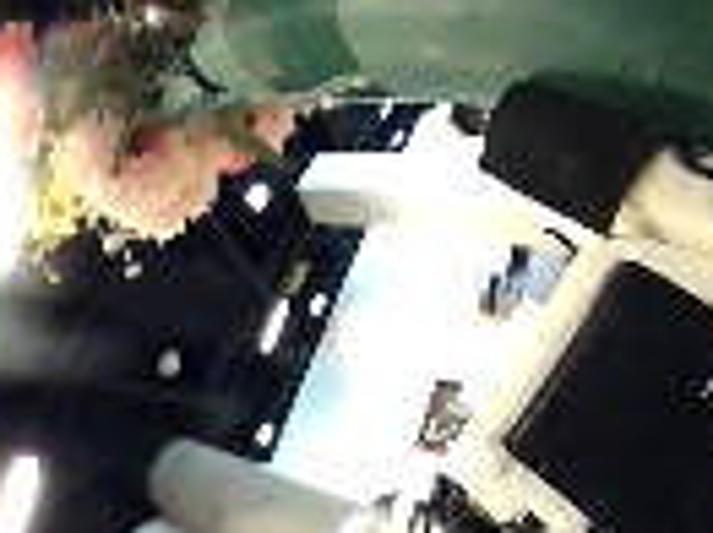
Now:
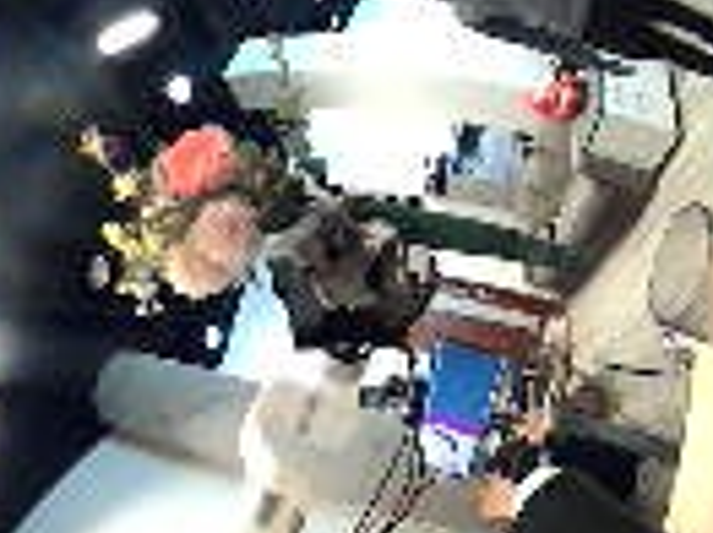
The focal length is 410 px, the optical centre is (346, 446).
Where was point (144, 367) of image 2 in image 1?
[200, 455]
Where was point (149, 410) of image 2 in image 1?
[202, 498]
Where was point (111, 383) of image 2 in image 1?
[167, 467]
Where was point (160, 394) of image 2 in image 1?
[214, 482]
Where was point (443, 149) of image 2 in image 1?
[494, 269]
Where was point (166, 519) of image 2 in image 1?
out of view
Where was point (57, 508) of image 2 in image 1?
out of view
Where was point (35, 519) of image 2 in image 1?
out of view
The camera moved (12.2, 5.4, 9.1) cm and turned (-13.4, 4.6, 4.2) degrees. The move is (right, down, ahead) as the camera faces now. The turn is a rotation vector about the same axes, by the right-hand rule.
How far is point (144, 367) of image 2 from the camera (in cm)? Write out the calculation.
Same point in image 1: (200, 455)
Lens distortion: too large to triangulate
Estimated depth ≈ 278.6 cm
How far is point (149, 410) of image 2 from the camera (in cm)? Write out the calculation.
Same point in image 1: (202, 498)
Lens distortion: too large to triangulate
Estimated depth ≈ 269.2 cm
